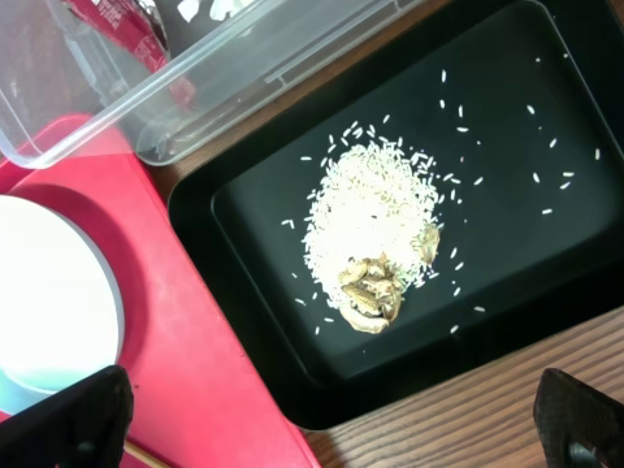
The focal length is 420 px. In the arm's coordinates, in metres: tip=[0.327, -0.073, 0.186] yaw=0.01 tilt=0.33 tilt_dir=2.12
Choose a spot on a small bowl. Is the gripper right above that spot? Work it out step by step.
Small bowl: pixel (22, 304)
Where the gripper would land: (383, 246)
Gap right in the picture ≈ -0.298 m
Gap up in the picture ≈ -0.062 m
Picture right, in the arm's axes = (cos(yaw), sin(yaw)) = (cos(0.01), sin(0.01)) = (1.000, 0.010)
Picture up, in the arm's axes = (-sin(yaw), cos(yaw)) = (-0.010, 1.000)
Move = gap right * picture right + gap up * picture up = -0.298 * (1.000, 0.010) + (-0.062) * (-0.010, 1.000) = (-0.297, -0.065) m
Target = tip + move = (0.327, -0.073) + (-0.297, -0.065) = (0.030, -0.138) m
Length of the move = sqrt((-0.297)^2 + (-0.065)^2) = 0.304 m
Lined up (within 0.02 m)? 0.304 >= 0.02, so no
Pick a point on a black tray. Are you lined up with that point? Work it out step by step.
Black tray: pixel (560, 265)
Where the gripper would land: (383, 246)
Gap right in the picture ≈ 0.111 m
Gap up in the picture ≈ -0.009 m
Picture right, in the arm's axes = (cos(yaw), sin(yaw)) = (cos(0.01), sin(0.01)) = (1.000, 0.010)
Picture up, in the arm's axes = (-sin(yaw), cos(yaw)) = (-0.010, 1.000)
Move = gap right * picture right + gap up * picture up = 0.111 * (1.000, 0.010) + (-0.009) * (-0.010, 1.000) = (0.111, -0.008) m
Target = tip + move = (0.327, -0.073) + (0.111, -0.008) = (0.438, -0.081) m
Length of the move = sqrt(0.111^2 + (-0.008)^2) = 0.111 m
Lined up (within 0.02 m)? 0.111 >= 0.02, so no
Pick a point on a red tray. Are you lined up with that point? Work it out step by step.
Red tray: pixel (208, 423)
Where the gripper would land: (383, 246)
Gap right in the picture ≈ -0.136 m
Gap up in the picture ≈ -0.151 m
Picture right, in the arm's axes = (cos(yaw), sin(yaw)) = (cos(0.01), sin(0.01)) = (1.000, 0.010)
Picture up, in the arm's axes = (-sin(yaw), cos(yaw)) = (-0.010, 1.000)
Move = gap right * picture right + gap up * picture up = -0.136 * (1.000, 0.010) + (-0.151) * (-0.010, 1.000) = (-0.134, -0.152) m
Target = tip + move = (0.327, -0.073) + (-0.134, -0.152) = (0.193, -0.225) m
Length of the move = sqrt((-0.134)^2 + (-0.152)^2) = 0.203 m
Lined up (within 0.02 m)? 0.203 >= 0.02, so no
